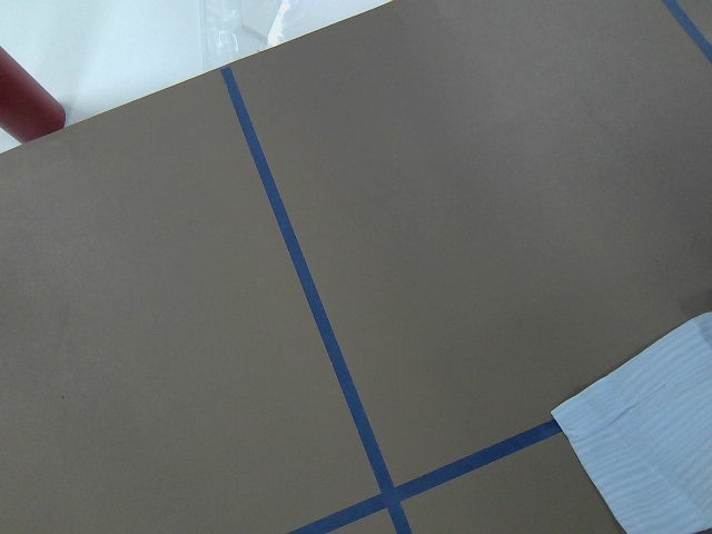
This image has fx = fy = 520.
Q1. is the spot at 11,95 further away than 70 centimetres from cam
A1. Nope

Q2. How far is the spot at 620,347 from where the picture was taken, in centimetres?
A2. Around 38.0 centimetres

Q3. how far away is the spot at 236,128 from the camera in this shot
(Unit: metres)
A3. Around 0.462 metres

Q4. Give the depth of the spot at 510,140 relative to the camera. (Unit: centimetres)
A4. Around 43.7 centimetres

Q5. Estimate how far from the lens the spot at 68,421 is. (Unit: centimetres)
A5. Around 39.6 centimetres

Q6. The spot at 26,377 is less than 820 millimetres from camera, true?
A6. Yep

